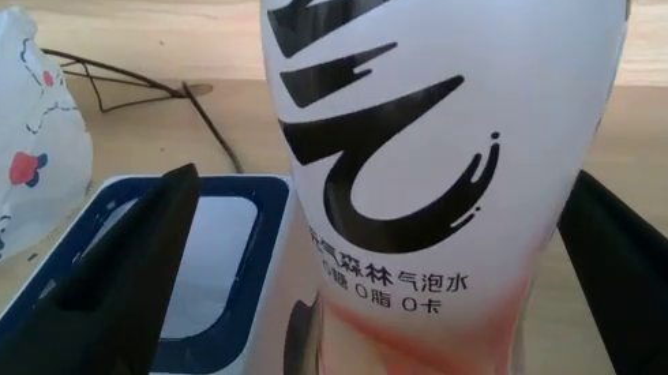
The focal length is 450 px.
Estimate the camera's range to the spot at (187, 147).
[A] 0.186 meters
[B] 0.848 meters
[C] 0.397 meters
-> [C]
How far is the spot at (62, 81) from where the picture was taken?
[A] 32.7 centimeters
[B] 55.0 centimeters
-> [A]
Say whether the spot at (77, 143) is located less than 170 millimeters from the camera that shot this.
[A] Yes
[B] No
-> [B]
